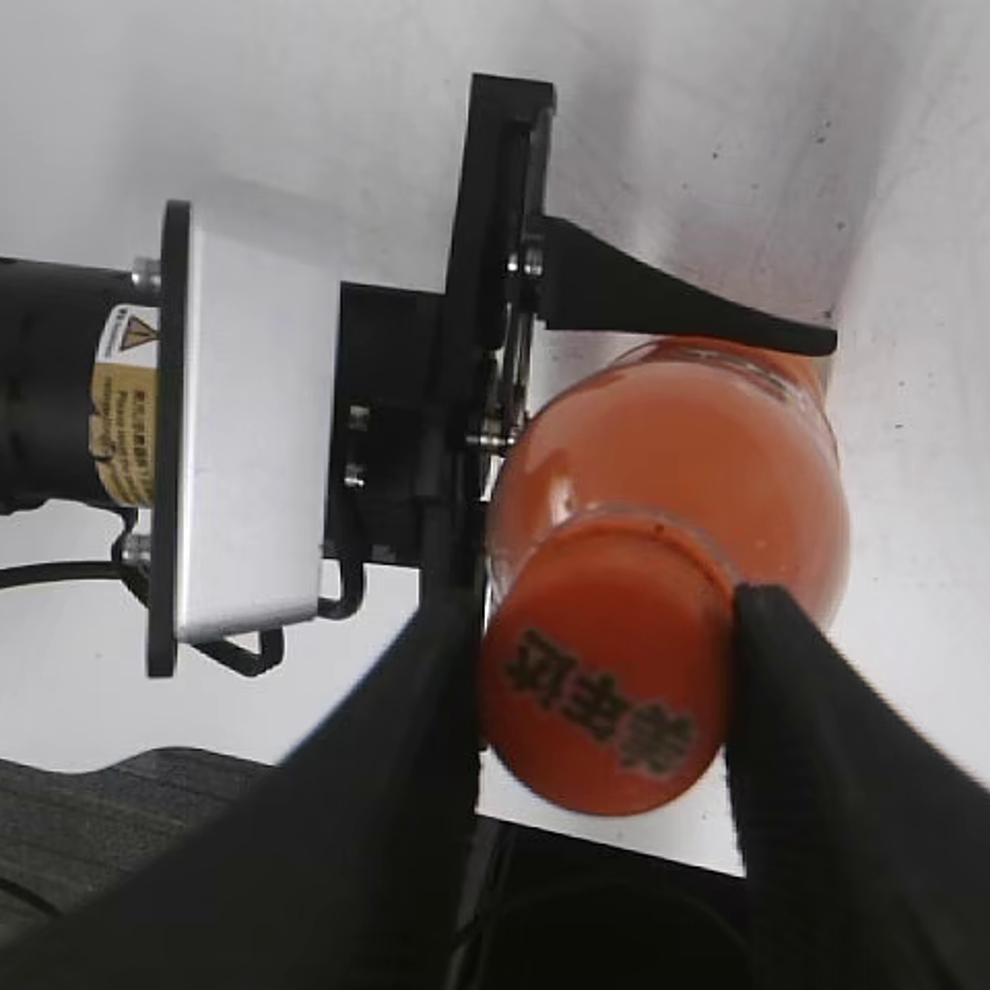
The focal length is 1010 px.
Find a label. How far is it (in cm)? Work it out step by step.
Location: (122, 427)
Edge pixels: (120, 503), (126, 306)
Size in pixels = √((126 - 120)² + (503 - 306)²) = 197 px
Actual size ≈ 4.3 cm
Depth = focal length · actual size / size in pixels = 1010 · 4.3 / 197 = 22.0 cm
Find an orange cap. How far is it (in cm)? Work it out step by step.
Location: (607, 638)
Edge pixels: (601, 813), (609, 516)
Size in pixels = √((609 - 601)² + (813 - 516)²) = 297 px
Actual size ≈ 3.4 cm
Depth = focal length · actual size / size in pixels = 1010 · 3.4 / 297 = 11.6 cm
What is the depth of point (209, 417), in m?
0.147
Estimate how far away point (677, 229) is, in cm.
33.6
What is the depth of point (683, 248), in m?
0.337
